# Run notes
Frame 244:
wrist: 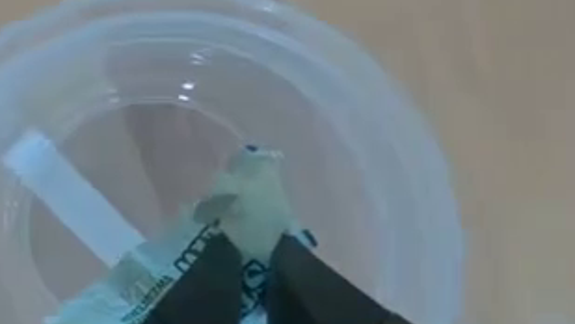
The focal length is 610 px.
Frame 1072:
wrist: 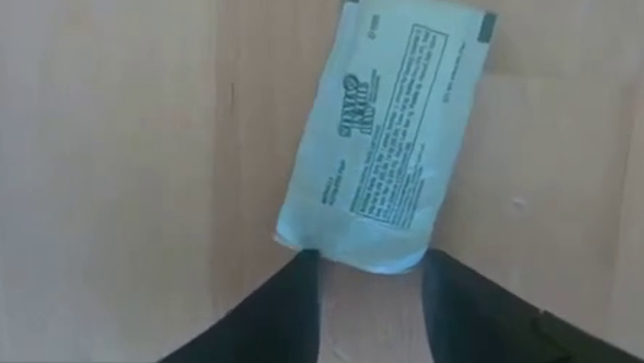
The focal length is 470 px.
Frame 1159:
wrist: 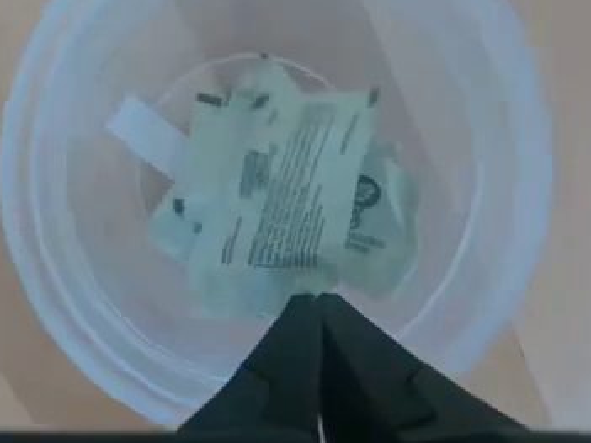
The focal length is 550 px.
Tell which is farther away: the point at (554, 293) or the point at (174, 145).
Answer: the point at (554, 293)
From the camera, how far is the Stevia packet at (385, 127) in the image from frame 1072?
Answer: 9.8 cm
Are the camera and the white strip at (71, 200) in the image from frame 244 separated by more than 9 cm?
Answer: yep
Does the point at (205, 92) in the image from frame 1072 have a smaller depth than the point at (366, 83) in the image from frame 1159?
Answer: yep
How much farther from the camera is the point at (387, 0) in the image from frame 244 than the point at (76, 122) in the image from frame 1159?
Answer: 2.4 cm
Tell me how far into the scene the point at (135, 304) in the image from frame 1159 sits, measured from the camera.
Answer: 15.1 cm
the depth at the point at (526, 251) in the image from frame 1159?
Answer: 17.6 cm
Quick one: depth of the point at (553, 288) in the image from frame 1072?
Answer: 10.8 cm
